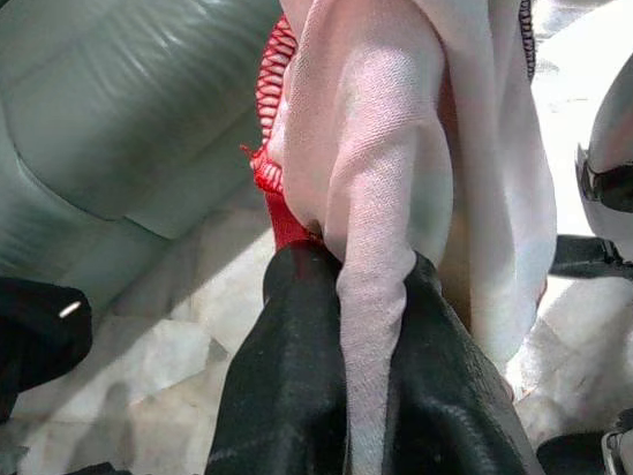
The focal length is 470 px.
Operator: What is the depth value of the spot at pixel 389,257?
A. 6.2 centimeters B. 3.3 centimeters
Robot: A.
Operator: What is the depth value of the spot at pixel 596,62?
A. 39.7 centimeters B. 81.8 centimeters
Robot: B.
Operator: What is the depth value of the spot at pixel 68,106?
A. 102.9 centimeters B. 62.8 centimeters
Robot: B.
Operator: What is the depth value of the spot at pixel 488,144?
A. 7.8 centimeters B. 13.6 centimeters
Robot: A.
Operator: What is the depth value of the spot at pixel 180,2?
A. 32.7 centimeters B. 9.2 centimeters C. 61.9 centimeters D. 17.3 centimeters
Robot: C.
